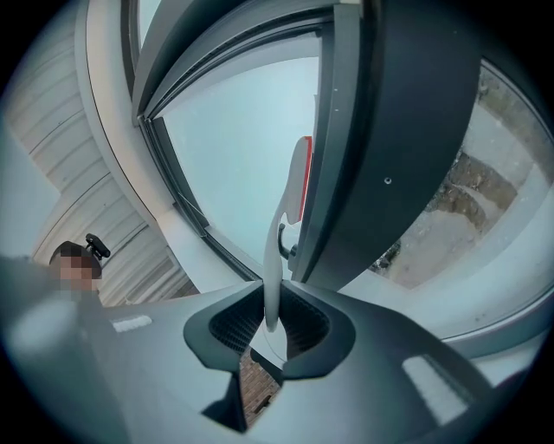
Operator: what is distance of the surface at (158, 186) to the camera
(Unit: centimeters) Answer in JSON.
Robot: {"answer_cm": 100.0}
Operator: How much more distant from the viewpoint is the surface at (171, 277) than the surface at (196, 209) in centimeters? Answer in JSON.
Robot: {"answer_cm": 59.5}
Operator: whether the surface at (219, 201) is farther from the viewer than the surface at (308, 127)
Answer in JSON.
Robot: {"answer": true}
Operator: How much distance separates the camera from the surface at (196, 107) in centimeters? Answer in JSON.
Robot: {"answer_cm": 24.2}
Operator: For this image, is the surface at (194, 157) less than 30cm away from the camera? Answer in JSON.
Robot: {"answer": false}
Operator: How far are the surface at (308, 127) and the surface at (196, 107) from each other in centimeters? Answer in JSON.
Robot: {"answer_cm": 30.7}
